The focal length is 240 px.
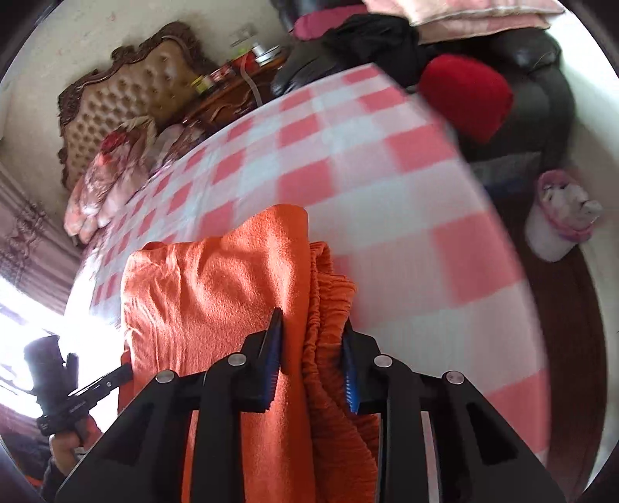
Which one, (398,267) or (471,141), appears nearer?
(398,267)

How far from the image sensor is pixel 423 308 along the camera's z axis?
12.6cm

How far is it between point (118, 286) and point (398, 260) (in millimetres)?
467

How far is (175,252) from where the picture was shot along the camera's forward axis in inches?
7.35

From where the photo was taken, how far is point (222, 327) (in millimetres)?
141

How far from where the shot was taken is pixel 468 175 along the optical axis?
0.488ft

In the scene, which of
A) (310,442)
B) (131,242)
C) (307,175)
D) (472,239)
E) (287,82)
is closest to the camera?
(310,442)

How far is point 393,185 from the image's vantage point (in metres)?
0.174

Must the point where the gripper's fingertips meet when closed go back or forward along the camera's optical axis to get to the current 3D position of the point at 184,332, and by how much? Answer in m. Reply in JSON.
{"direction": "forward", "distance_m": 0.030}

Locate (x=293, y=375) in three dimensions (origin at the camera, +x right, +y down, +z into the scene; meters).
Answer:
(-0.007, 0.051, 0.093)

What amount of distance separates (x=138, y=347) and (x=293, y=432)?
0.650 feet

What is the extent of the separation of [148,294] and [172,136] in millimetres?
1416

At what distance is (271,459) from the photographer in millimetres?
82

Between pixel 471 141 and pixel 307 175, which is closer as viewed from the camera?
pixel 307 175

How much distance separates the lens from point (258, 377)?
7.1 cm

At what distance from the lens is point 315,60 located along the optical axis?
450mm

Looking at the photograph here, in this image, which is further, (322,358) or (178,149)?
(178,149)

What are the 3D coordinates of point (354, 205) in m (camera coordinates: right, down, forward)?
(0.034, -0.040, 0.182)

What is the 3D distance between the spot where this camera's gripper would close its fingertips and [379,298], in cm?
4.4

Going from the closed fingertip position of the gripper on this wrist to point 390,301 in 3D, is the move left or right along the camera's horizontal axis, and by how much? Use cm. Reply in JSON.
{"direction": "right", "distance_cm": 4.7}

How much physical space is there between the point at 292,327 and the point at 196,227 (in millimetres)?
228

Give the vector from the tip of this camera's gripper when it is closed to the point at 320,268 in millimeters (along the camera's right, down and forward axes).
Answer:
(4, -30, 5)

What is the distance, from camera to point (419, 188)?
16.3 centimetres

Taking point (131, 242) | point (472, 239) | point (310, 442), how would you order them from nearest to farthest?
point (310, 442) < point (472, 239) < point (131, 242)

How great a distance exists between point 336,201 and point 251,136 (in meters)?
0.227

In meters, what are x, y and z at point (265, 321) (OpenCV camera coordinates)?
(-0.025, 0.035, 0.125)

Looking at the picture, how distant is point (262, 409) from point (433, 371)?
95 millimetres
